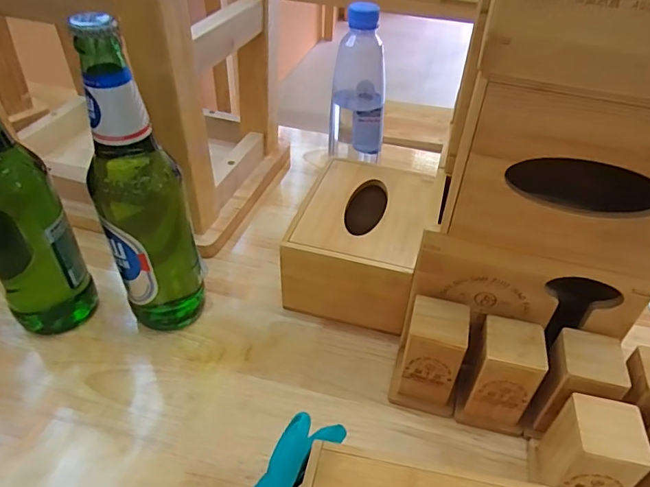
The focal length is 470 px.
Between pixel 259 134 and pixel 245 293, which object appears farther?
pixel 259 134

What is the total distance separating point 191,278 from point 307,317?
0.12 meters

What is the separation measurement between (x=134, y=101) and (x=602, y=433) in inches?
14.75

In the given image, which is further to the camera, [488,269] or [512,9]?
[488,269]

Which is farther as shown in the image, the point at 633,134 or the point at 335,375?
the point at 335,375

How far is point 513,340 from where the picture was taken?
0.34 m

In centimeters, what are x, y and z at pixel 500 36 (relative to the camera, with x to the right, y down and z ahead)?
(9.2, -10.9, 24.3)

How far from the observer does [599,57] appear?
0.24 metres

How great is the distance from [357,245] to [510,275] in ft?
0.44

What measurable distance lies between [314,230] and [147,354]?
0.19 meters

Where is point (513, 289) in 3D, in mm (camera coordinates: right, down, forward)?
(144, 36, 354)

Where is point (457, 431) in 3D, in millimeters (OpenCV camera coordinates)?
(108, 153, 378)

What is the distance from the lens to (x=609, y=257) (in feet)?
1.02

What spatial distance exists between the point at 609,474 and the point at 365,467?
159 mm

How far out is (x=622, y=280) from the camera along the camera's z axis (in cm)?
32.2

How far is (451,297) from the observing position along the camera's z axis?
1.228ft

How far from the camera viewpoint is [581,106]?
256 millimetres

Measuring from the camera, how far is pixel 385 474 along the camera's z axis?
26.9cm

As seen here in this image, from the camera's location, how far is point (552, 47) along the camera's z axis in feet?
0.79

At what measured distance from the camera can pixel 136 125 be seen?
1.101 feet

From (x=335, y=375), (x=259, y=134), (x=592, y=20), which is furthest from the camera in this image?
(x=259, y=134)

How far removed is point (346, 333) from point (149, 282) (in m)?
0.18

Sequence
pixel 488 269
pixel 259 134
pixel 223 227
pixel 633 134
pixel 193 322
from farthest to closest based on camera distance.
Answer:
pixel 259 134
pixel 223 227
pixel 193 322
pixel 488 269
pixel 633 134
